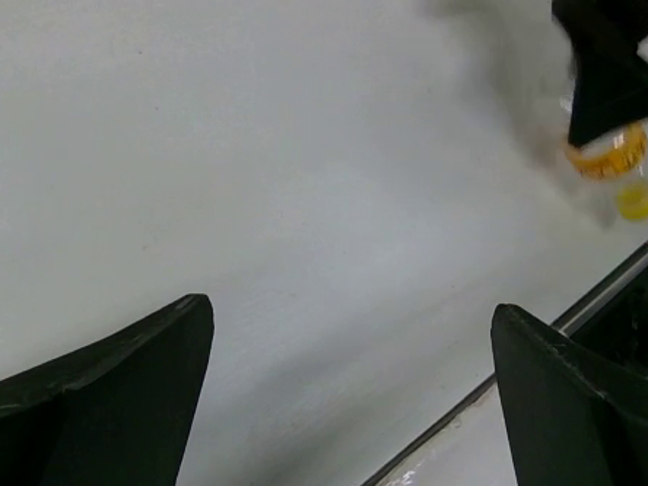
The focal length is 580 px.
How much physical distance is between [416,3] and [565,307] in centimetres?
25.5

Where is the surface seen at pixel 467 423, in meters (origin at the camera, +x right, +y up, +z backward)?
(0.091, -0.115, -0.355)

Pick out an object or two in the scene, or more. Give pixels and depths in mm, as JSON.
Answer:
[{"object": "table", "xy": [351, 313], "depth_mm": 329}]

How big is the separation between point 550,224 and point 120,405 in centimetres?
40.7

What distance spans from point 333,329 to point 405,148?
13.2 cm

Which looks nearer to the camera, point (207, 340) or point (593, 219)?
point (207, 340)

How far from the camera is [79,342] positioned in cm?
25.5

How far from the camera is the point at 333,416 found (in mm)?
310

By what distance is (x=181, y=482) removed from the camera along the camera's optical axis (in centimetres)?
26.4

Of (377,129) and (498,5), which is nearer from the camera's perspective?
(377,129)

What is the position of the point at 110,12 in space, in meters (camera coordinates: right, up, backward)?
(-0.105, 0.114, -0.291)

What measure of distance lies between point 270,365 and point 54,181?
0.436 feet

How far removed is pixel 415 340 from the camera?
1.146 feet

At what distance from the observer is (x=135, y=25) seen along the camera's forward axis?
297 mm

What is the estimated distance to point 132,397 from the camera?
0.343ft

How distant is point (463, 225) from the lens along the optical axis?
1.281ft

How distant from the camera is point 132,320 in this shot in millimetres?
267

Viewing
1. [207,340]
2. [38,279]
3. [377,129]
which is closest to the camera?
[207,340]
